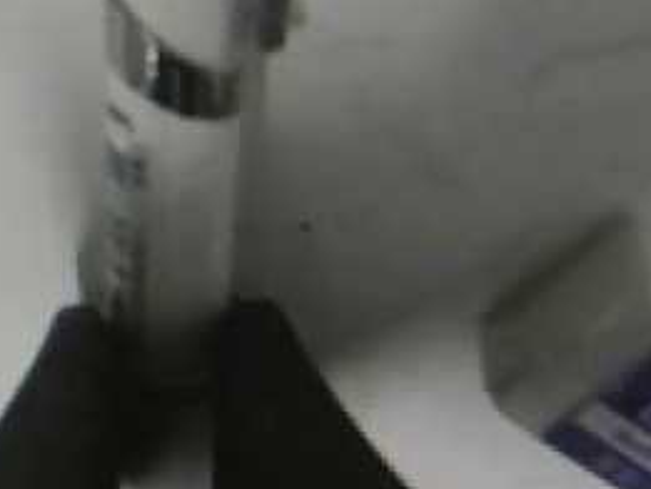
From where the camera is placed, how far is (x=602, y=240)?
0.12m

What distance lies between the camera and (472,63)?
0.341 feet

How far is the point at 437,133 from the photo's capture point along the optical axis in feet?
0.36

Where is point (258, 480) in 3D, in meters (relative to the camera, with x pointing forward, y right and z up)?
(0.091, -0.005, -0.017)

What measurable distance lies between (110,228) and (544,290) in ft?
0.14

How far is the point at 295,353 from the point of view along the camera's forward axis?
0.11m

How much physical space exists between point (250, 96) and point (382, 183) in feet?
0.05

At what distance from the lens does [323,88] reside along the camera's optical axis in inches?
4.14

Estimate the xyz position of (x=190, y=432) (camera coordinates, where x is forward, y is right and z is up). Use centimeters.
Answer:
(12.2, -1.3, -1.9)

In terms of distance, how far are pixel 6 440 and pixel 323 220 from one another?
0.04 m

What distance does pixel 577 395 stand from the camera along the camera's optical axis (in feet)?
0.38

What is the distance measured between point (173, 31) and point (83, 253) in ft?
0.10

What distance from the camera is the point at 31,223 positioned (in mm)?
114

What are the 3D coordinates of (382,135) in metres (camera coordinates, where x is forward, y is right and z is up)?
(0.108, 0.005, 0.010)

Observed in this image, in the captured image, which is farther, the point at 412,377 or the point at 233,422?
the point at 412,377

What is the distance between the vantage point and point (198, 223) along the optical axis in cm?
10.7

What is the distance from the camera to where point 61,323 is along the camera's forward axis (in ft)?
0.37

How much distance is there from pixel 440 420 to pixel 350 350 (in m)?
0.01

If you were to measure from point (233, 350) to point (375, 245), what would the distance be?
0.02m
